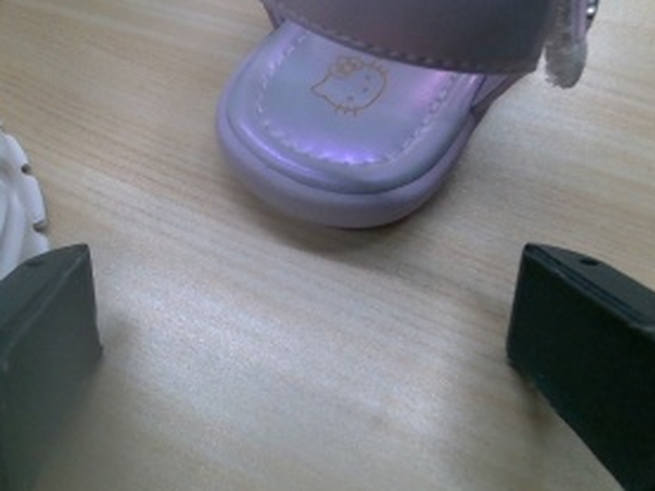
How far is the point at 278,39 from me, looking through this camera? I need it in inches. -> 4.8 in
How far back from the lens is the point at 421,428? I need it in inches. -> 4.0 in
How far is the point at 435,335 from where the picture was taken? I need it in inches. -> 4.3 in
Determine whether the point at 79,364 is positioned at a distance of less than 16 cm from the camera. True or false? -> true
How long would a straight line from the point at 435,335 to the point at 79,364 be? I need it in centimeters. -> 6.9 cm
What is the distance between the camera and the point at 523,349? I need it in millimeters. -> 101 mm
